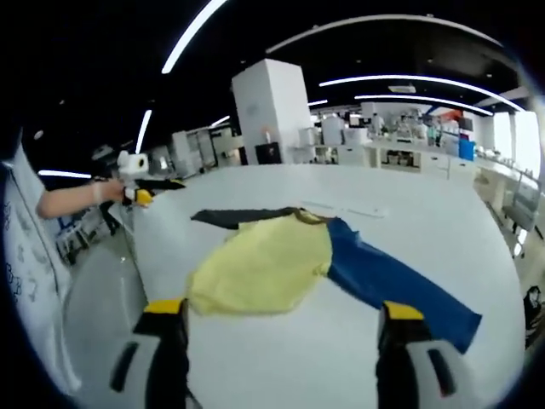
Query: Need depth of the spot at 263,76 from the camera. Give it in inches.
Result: 91in
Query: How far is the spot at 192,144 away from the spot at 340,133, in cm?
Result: 483cm
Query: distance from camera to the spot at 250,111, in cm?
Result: 285cm
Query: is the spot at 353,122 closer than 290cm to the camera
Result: No
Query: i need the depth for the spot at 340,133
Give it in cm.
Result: 219cm
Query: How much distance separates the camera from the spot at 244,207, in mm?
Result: 690mm
